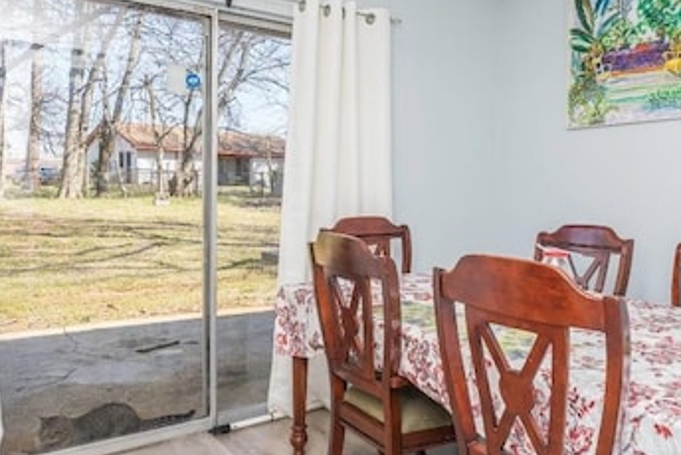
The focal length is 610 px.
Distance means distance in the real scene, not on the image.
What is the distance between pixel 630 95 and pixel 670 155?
1.19 ft

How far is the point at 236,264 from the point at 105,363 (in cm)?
68

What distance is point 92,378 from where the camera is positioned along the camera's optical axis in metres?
2.88

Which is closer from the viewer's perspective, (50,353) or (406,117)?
(50,353)

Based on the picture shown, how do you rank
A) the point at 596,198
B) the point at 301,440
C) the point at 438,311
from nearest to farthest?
the point at 438,311, the point at 301,440, the point at 596,198

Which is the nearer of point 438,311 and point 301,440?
point 438,311

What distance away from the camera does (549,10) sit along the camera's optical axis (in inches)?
129

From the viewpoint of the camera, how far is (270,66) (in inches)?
120

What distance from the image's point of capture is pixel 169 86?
2.81m

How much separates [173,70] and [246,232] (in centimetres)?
83

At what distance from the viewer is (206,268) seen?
9.55 feet

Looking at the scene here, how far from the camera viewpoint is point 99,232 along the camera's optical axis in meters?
2.77

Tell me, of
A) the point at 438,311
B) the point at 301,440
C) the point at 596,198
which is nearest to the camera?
the point at 438,311

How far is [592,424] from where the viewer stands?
3.91 feet

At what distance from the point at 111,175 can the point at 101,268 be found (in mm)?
401

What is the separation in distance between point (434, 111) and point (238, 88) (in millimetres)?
1140

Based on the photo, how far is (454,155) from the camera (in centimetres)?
356

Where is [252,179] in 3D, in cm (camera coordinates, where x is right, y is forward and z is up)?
(-41, 306, 25)

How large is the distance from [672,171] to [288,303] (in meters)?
1.86

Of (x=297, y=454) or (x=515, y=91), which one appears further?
(x=515, y=91)

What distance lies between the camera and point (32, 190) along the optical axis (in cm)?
260

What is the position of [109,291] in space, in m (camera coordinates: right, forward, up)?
(-0.97, 2.84, -0.26)

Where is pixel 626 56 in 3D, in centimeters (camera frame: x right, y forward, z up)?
(142, 282, 85)
